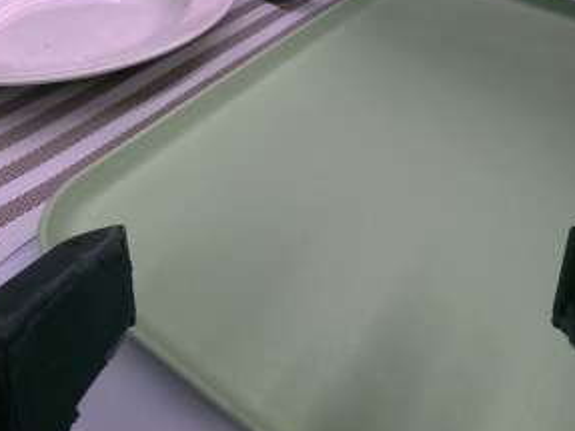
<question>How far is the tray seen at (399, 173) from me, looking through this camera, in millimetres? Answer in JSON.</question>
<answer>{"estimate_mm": 215}</answer>
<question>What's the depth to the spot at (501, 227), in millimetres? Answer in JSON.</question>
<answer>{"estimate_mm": 196}</answer>
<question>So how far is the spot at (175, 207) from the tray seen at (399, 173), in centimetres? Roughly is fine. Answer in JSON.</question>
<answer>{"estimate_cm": 11}</answer>
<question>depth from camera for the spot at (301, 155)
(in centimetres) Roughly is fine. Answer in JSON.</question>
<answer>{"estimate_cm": 22}</answer>
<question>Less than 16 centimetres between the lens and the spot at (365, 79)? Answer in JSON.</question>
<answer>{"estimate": false}</answer>
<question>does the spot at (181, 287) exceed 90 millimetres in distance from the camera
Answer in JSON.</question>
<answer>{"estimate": true}</answer>
